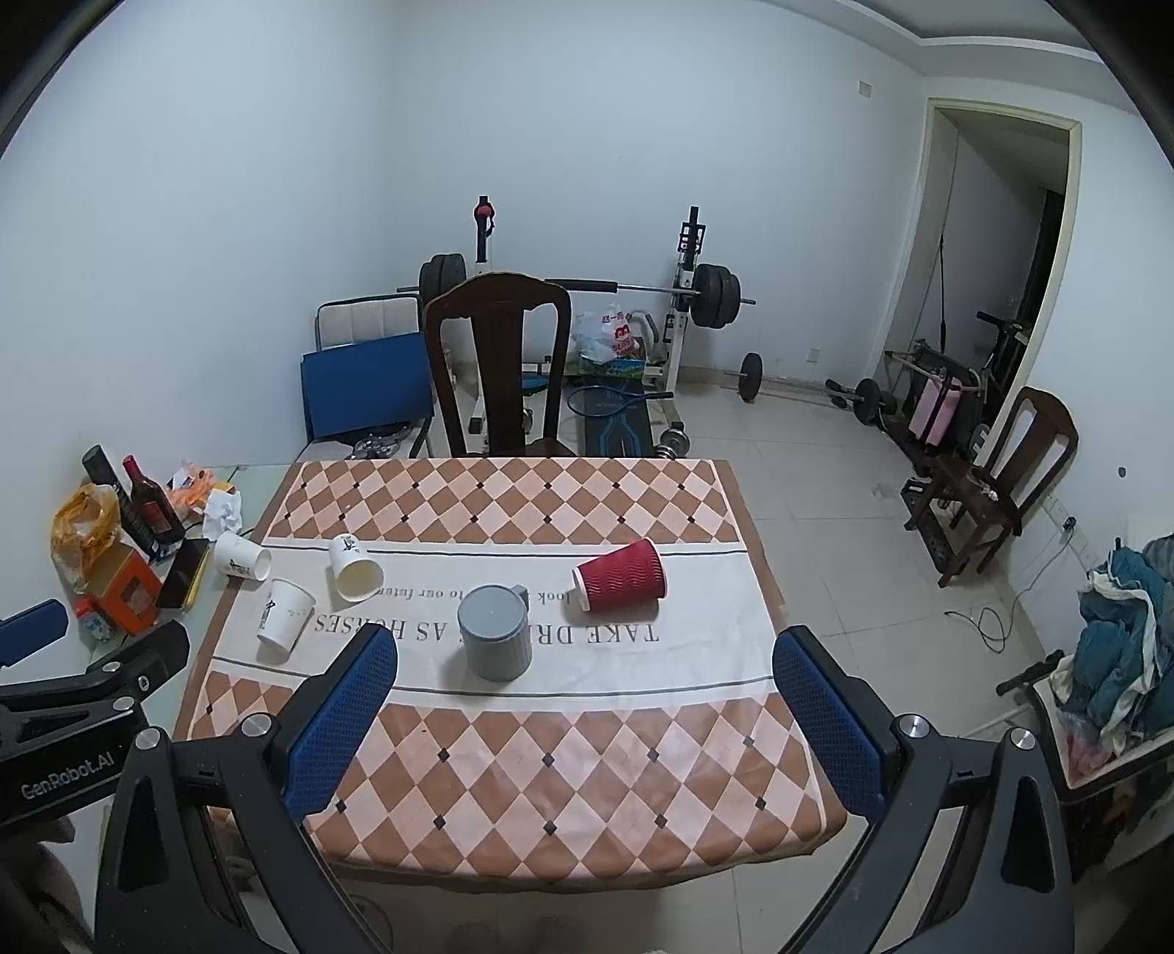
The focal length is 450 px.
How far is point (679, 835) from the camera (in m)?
0.383
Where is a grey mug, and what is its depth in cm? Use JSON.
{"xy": [491, 614], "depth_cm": 48.3}
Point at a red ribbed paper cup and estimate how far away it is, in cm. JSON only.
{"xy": [625, 577], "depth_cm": 57.4}
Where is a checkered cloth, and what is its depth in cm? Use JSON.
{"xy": [637, 796], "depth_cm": 42.0}
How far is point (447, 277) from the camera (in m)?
1.830
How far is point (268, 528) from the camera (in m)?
0.672
